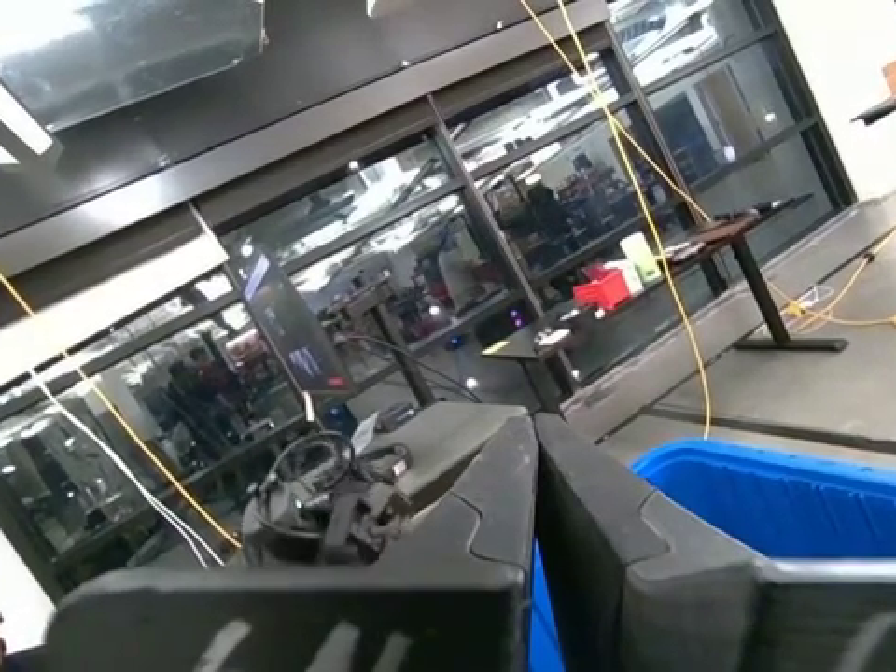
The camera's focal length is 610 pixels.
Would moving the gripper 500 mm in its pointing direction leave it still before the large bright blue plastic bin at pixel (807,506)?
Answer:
no
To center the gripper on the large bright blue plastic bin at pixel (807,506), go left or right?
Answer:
It's right for the large bright blue plastic bin at pixel (807,506).
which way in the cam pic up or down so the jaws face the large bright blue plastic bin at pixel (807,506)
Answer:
Down, in the camera frame.
